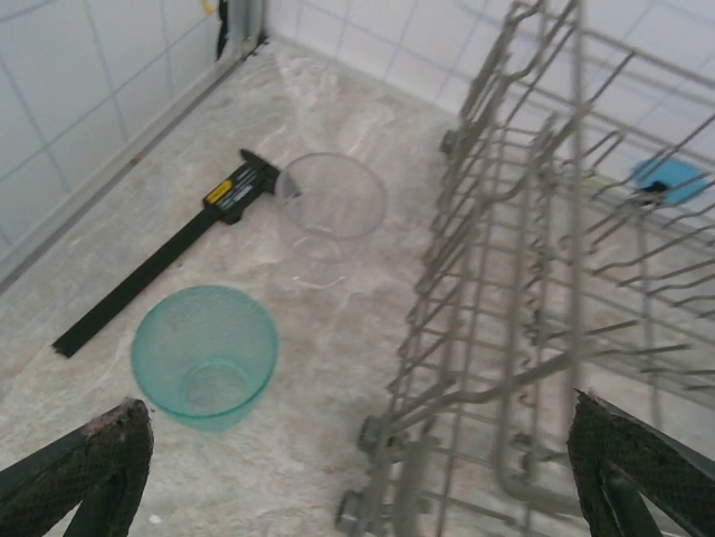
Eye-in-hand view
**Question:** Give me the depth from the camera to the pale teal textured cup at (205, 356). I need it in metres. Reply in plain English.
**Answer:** The image puts the pale teal textured cup at (205, 356) at a depth of 0.325 m.

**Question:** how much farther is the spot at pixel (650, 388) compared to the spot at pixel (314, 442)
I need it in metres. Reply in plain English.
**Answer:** The additional distance from the camera to the spot at pixel (650, 388), beyond the spot at pixel (314, 442), is 0.091 m.

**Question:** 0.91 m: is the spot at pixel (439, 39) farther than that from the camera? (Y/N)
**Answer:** N

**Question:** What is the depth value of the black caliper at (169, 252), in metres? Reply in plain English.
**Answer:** The range from the camera to the black caliper at (169, 252) is 0.362 m.

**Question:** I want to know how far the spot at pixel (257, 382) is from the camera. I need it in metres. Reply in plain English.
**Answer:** The distance from the camera to the spot at pixel (257, 382) comes out to 0.319 m.

